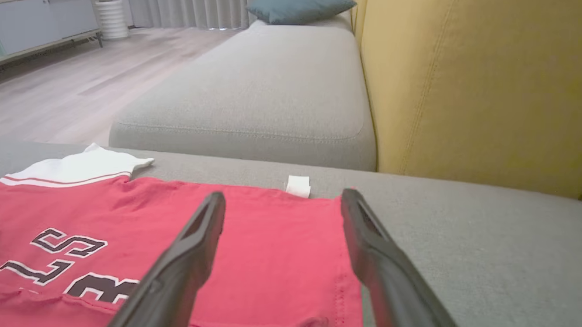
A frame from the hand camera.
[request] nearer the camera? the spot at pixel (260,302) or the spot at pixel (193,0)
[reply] The spot at pixel (260,302), it seems.
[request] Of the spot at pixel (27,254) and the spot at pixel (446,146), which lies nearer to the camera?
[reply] Should be the spot at pixel (27,254).
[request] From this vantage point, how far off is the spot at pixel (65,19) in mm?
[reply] About 2295 millimetres from the camera.
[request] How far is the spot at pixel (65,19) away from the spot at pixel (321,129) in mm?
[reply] About 2839 millimetres apart.
